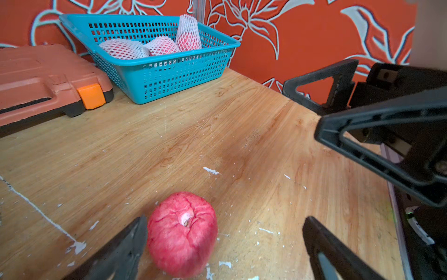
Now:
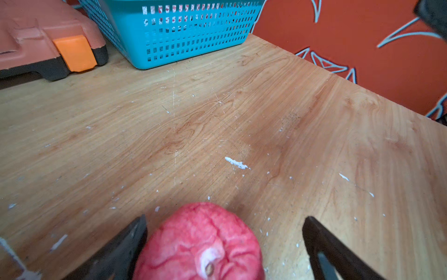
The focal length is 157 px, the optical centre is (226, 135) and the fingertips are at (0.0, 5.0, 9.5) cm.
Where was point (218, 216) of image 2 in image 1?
[190, 197]
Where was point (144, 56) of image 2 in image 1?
[142, 95]
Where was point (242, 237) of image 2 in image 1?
[203, 206]
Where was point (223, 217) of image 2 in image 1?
[193, 197]
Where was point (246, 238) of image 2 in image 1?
[206, 206]
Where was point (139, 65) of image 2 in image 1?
[138, 102]
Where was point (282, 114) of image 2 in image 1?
[247, 133]
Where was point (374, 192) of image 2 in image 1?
[307, 186]
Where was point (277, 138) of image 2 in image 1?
[242, 152]
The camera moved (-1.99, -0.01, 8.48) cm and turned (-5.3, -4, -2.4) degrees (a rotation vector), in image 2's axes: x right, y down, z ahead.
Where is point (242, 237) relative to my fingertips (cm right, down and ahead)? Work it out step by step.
Same point in image 1: (203, 206)
Lens distortion: small
Without the rotation = (203, 206) rotated by (5.3, 4, 2.4) degrees = (212, 188)
Disparity in y = 188 - 237 = -49 px
Pixels from centre = 188 - 135 = 53 px
Depth = (focal length · move down - pixels from centre · move ahead) / disparity = (157 · (-0.01) - 53 · 8.48) / (-49) = (-1.57 - 449.44) / (-49) = -451.01 / (-49) = 9.2 cm
Right of the camera ≈ 0.9 cm
Down from the camera ≈ 5.6 cm
From the fingertips = (right, down, depth) - fingertips = (0.9, 5.6, 9.2) - (0.0, 5.0, 9.5) = (0.9, 0.6, -0.3) cm
Is that point where the fingertips would close? yes
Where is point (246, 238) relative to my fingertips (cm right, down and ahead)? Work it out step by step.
Same point in image 1: (206, 206)
Lens distortion: small
Without the rotation = (206, 206) rotated by (5.3, 4, 2.4) degrees = (215, 188)
Disparity in y = 188 - 238 = -50 px
Pixels from centre = 188 - 135 = 53 px
Depth = (focal length · move down - pixels from centre · move ahead) / disparity = (157 · (-0.01) - 53 · 8.48) / (-50) = (-1.57 - 449.44) / (-50) = -451.01 / (-50) = 9.0 cm
Right of the camera ≈ 1.2 cm
Down from the camera ≈ 5.5 cm
From the fingertips = (right, down, depth) - fingertips = (1.2, 5.5, 9.0) - (0.0, 5.0, 9.5) = (1.2, 0.5, -0.5) cm
Is that point where the fingertips would close? yes
